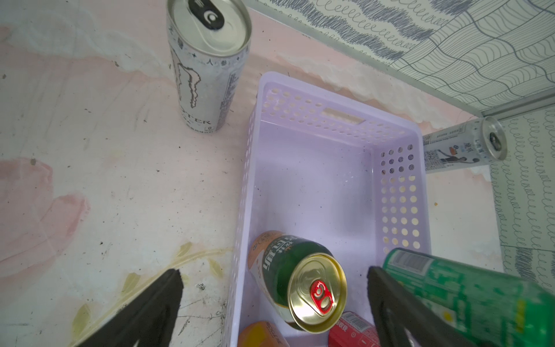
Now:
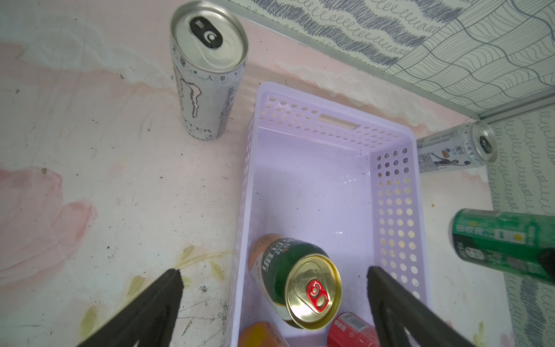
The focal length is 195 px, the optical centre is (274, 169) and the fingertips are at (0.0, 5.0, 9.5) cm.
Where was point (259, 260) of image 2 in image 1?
[259, 258]
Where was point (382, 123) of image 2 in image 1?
[388, 118]
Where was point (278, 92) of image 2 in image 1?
[281, 83]
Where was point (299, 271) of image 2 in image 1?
[302, 271]
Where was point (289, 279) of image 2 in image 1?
[292, 279]
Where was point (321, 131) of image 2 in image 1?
[324, 125]
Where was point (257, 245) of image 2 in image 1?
[258, 242]
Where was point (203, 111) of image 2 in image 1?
[203, 100]
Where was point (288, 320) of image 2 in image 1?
[291, 322]
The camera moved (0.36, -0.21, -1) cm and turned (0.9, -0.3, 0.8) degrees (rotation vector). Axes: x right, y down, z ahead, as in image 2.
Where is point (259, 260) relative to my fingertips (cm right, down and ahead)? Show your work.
Same point in image 1: (259, 258)
Lens distortion: small
Without the rotation = (259, 258) rotated by (-0.9, 0.3, -0.8) degrees = (261, 262)
Parallax in x = 261 − 259 = 2 px, too small to triangulate
Depth ≈ 20.9 cm
Right of the camera ≈ -1.6 cm
Down from the camera ≈ 9.2 cm
Offset = (right, down, depth) − fingertips = (-1.6, 9.2, 20.9) − (0.0, 5.0, 9.5) = (-1.6, 4.2, 11.4) cm
Would the fingertips close on that exact spot? no
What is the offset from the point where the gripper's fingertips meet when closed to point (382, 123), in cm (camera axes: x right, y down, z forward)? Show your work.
Same point in image 1: (388, 118)
Lens distortion: small
Without the rotation = (388, 118) rotated by (-0.9, 0.3, -0.8) degrees = (388, 120)
Parallax in x = 388 − 382 = 6 px, too small to triangulate
Depth ≈ 28.0 cm
Right of the camera ≈ 15.6 cm
Down from the camera ≈ -6.2 cm
Offset = (right, down, depth) − fingertips = (15.6, -6.2, 28.0) − (0.0, 5.0, 9.5) = (15.6, -11.2, 18.5) cm
Would the fingertips close on that exact spot? no
